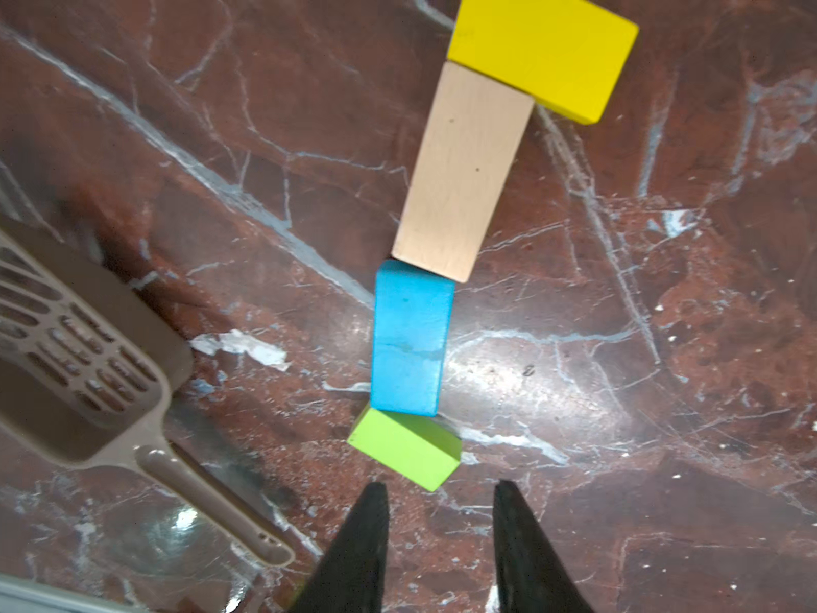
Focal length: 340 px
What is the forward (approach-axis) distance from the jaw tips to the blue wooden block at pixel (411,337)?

The blue wooden block at pixel (411,337): 53 mm.

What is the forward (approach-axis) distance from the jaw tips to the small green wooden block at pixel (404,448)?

The small green wooden block at pixel (404,448): 52 mm.

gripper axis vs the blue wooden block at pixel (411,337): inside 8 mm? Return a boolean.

false

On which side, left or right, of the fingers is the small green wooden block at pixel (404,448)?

For the small green wooden block at pixel (404,448), it's left.

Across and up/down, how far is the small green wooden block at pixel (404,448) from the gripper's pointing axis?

The alignment correction needed for the small green wooden block at pixel (404,448) in the tool frame is 17 mm left and 40 mm down.

